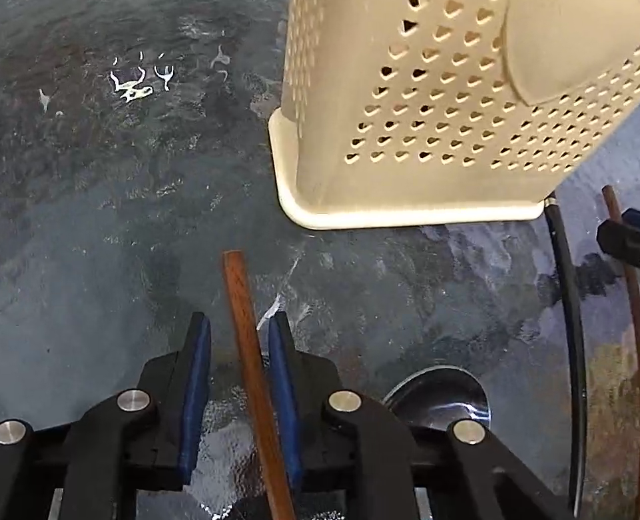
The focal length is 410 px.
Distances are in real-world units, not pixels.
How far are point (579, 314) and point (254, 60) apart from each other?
0.207 metres

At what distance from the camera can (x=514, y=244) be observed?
6.96 inches

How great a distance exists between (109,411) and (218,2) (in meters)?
0.246

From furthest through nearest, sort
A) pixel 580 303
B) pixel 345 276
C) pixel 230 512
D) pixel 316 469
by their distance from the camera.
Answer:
pixel 580 303 > pixel 345 276 > pixel 230 512 > pixel 316 469

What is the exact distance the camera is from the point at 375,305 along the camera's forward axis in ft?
0.489

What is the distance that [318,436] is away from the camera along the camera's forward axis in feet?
0.244

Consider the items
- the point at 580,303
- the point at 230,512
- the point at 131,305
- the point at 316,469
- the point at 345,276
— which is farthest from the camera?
the point at 580,303

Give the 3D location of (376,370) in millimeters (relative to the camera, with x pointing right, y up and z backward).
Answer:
(21, -38, -139)

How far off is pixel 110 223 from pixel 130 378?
0.197ft

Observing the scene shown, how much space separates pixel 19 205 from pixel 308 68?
4.97 inches

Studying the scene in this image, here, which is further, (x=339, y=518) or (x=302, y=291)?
(x=302, y=291)

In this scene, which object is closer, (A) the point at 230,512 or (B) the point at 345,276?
(A) the point at 230,512

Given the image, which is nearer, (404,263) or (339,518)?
(339,518)

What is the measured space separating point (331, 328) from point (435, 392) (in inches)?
1.72

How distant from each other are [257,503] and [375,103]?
122 mm

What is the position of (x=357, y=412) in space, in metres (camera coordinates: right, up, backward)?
(0.008, -0.031, -0.079)

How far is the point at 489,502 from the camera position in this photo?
55mm

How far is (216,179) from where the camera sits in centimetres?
15.8

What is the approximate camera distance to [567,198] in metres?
0.202

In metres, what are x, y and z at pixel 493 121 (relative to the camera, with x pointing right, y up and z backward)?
(0.057, 0.041, -0.117)

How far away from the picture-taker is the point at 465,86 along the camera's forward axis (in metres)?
0.099

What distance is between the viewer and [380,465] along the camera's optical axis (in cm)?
6.5

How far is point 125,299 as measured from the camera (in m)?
0.129
